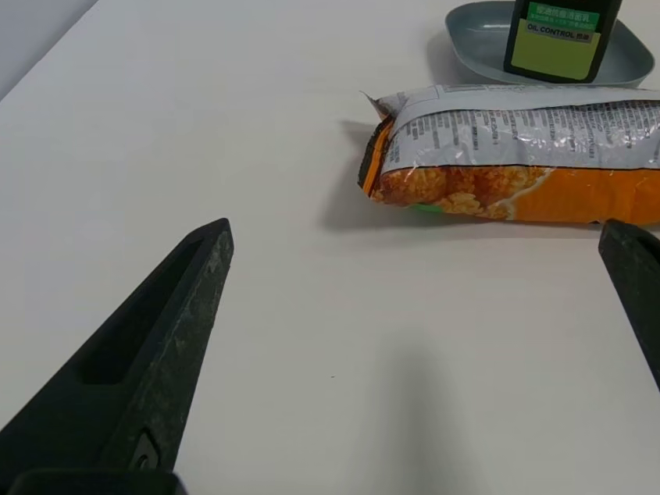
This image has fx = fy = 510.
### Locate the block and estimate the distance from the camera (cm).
I can't find the block in this picture.

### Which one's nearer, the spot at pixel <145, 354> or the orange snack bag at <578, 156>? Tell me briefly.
The spot at pixel <145, 354>.

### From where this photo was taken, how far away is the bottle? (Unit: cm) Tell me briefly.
The depth is 30.1 cm.

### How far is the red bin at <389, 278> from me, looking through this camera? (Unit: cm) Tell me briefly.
The camera can't see the red bin from here.

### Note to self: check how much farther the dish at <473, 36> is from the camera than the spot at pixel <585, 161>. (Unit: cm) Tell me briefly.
By about 16.0 cm.

